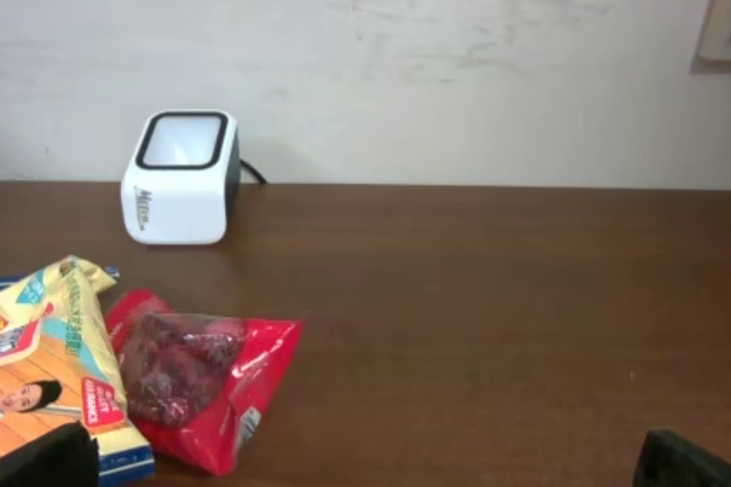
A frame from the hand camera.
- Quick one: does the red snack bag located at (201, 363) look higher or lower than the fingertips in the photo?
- higher
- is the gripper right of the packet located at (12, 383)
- yes
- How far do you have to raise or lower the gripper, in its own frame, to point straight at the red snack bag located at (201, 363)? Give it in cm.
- down: 10.9 centimeters
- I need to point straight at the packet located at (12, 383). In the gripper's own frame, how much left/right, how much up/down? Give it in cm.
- left: 16.2 centimeters, then down: 9.2 centimeters
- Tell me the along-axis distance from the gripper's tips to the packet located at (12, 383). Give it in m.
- 0.135 meters
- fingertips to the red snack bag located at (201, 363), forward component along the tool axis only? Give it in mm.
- 176 millimeters
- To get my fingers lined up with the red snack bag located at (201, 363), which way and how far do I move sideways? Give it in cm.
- left: 8.8 centimeters
